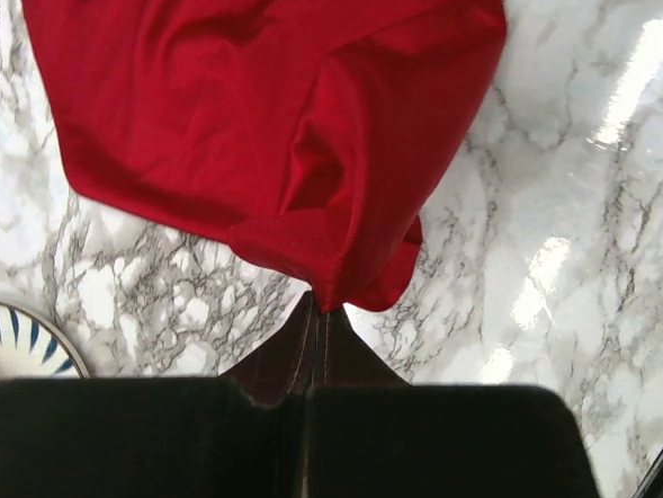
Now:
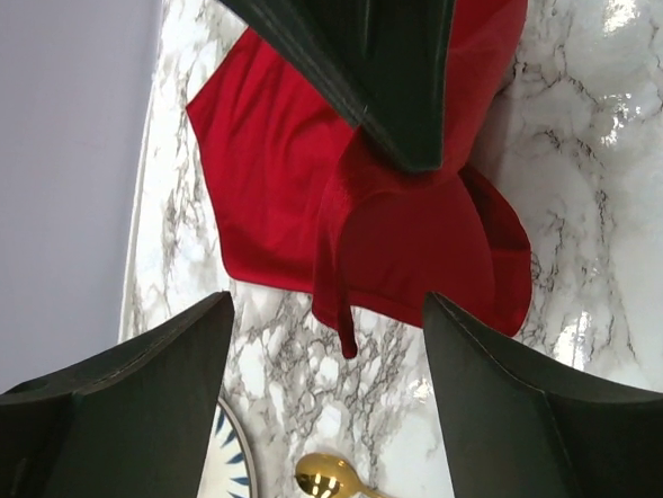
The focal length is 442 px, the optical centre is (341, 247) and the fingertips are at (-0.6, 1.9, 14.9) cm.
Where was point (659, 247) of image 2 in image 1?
[522, 259]
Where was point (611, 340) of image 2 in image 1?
[468, 324]
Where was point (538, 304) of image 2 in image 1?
[418, 286]
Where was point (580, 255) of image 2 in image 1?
[462, 252]
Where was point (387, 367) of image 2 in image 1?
[264, 318]
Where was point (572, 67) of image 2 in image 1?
[500, 77]
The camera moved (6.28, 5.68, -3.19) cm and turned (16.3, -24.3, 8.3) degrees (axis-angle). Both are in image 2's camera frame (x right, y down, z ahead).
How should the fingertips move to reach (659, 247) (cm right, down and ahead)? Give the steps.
Match in image 1: (522, 259)
Lens distortion: small
Corrected for the turn = (522, 259) rotated by (-16.3, 24.3, -8.3) degrees = (839, 364)
Parallax in x = 839 - 659 = 180 px
Pixels from centre = 839 - 341 = 498 px
Depth = (focal length × move right - pixels from centre × move ahead) / parallax = (442 × 6.28 - 498 × (-3.19)) / 180 = (2775.76 - (-1588.62)) / 180 = 4364.38 / 180 = 24.2 cm
Right of the camera ≈ 17.6 cm
Down from the camera ≈ 0.0 cm
Offset = (right, down, depth) - fingertips = (17.6, 0.0, 24.2) - (-0.6, 1.9, 14.9) = (18.2, -1.9, 9.3) cm
Between the fingers? no
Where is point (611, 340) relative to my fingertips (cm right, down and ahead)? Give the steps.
Match in image 1: (468, 324)
Lens distortion: small
Corrected for the turn = (468, 324) rotated by (-16.3, 24.3, -8.3) degrees = (775, 465)
Parallax in x = 775 - 611 = 164 px
Pixels from centre = 775 - 341 = 434 px
Depth = (focal length × move right - pixels from centre × move ahead) / parallax = (442 × 6.28 - 434 × (-3.19)) / 164 = (2775.76 - (-1384.46)) / 164 = 4160.22 / 164 = 25.4 cm
Right of the camera ≈ 15.7 cm
Down from the camera ≈ 5.4 cm
Offset = (right, down, depth) - fingertips = (15.7, 5.4, 25.4) - (-0.6, 1.9, 14.9) = (16.3, 3.5, 10.5) cm
Between the fingers? no
